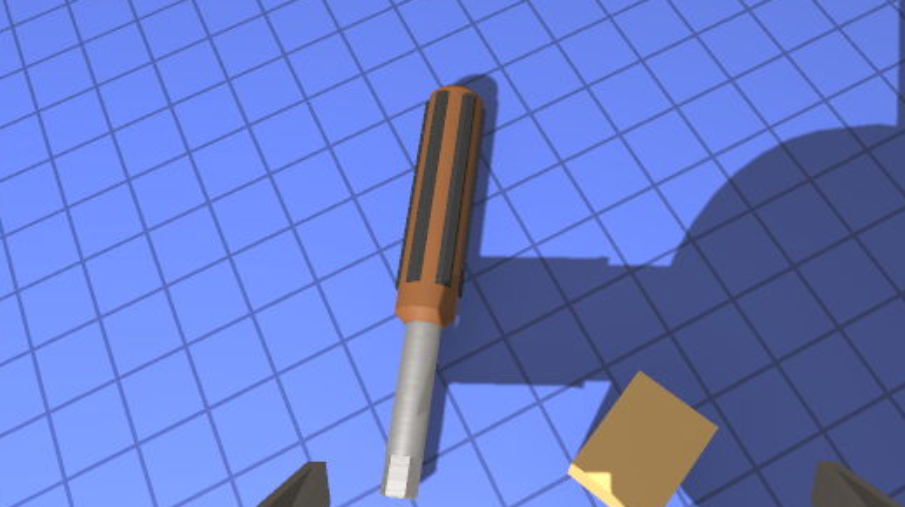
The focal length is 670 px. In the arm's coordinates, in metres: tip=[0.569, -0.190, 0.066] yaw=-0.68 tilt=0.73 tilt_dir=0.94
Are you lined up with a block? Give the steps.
Block: pixel (642, 452)
Going straight down, the gripper lands at: (562, 495)
Error right in the image ≈ 0.017 m
Error up in the image ≈ 0.008 m
Image right, in the arm's axes = (cos(yaw), sin(yaw)) = (cos(-0.68), sin(-0.68)) = (0.778, -0.629)
Image up, in the arm's axes = (-sin(yaw), cos(yaw)) = (0.629, 0.778)
Move = error right × image right + error up × image up = 0.017 × (0.778, -0.629) + 0.008 × (0.629, 0.778) = (0.018, -0.004) m
New position = tip + move = (0.569, -0.190) + (0.018, -0.004) = (0.587, -0.194) m
Distance to move = √(0.018² + (-0.004)²) = 0.018 m
Lined up (within 0.02 m)? 0.018 < 0.02, so yes
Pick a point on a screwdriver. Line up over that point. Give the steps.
Screwdriver: pixel (431, 269)
Going straight down, the gripper lands at: (562, 495)
Error right in the image ≈ -0.035 m
Error up in the image ≈ 0.058 m
Image right, in the arm's axes = (cos(yaw), sin(yaw)) = (cos(-0.68), sin(-0.68)) = (0.778, -0.629)
Image up, in the arm's axes = (-sin(yaw), cos(yaw)) = (0.629, 0.778)
Move = error right × image right + error up × image up = -0.035 × (0.778, -0.629) + 0.058 × (0.629, 0.778) = (0.009, 0.067) m
New position = tip + move = (0.569, -0.190) + (0.009, 0.067) = (0.578, -0.123) m
Distance to move = √(0.009² + 0.067²) = 0.068 m
Lined up before moving (within 0.02 m)? 0.068 ≥ 0.02, so no
